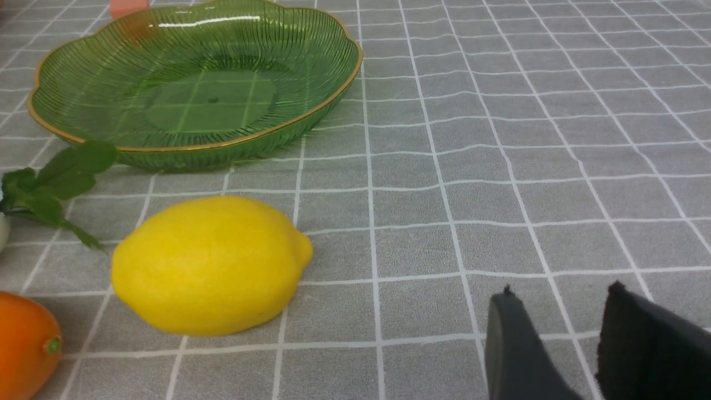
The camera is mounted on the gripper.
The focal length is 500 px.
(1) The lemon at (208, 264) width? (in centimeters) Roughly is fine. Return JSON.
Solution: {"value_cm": 9}
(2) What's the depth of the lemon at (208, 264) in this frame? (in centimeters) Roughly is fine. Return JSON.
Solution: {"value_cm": 22}
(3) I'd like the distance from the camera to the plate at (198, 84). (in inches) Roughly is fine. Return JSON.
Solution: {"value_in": 17}
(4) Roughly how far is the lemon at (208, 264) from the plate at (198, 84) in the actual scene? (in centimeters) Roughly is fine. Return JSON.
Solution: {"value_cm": 27}
